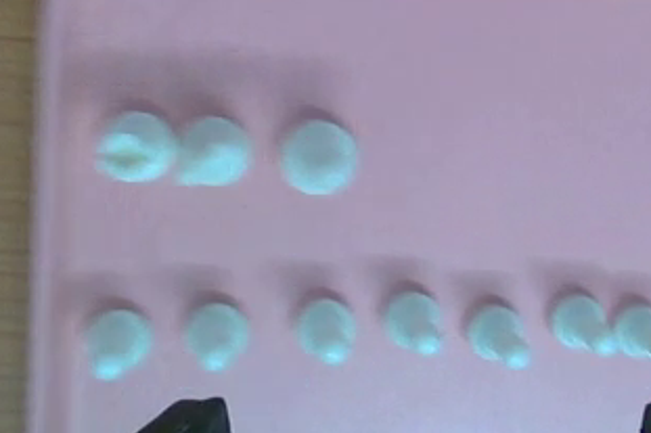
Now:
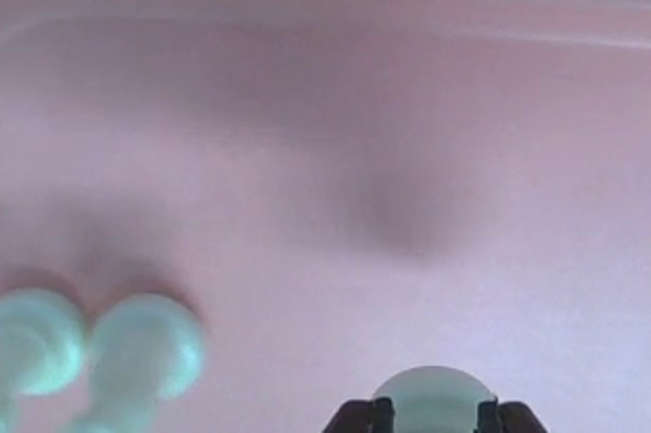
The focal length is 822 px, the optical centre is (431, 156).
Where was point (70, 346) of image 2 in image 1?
[165, 146]
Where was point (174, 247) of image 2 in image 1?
[232, 88]
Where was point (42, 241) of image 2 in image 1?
[149, 82]
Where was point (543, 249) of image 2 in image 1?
[452, 95]
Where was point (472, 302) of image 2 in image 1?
[411, 129]
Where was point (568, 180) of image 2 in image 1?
[466, 52]
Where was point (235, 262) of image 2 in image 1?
[269, 99]
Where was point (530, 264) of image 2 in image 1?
[445, 105]
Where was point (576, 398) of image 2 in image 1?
[474, 197]
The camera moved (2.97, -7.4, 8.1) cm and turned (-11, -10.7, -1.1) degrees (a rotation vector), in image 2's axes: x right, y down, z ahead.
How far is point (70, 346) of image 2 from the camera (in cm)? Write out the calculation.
In image 1: (165, 146)
Lens distortion: small
Corrected for the turn = (165, 146) rotated by (11, 10.7, 1.1) degrees = (325, -14)
Parallax in y = -14 − 346 = -360 px
Pixels from centre = -14 − 156 = -170 px
Depth = (focal length × move down − pixels from centre × move ahead) / parallax = (822 × (-7.4) − (-170) × 8.1) / (-360) = (-6082.8 − (-1377)) / (-360) = -4705.8 / (-360) = 13.1 cm
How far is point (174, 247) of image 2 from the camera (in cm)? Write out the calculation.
In image 1: (232, 88)
Lens distortion: small
Corrected for the turn = (232, 88) rotated by (11, 10.7, 1.1) degrees = (388, -74)
Parallax in y = -74 − 247 = -321 px
Pixels from centre = -74 − 156 = -230 px
Depth = (focal length × move down − pixels from centre × move ahead) / parallax = (822 × (-7.4) − (-230) × 8.1) / (-321) = (-6082.8 − (-1863)) / (-321) = -4219.8 / (-321) = 13.1 cm
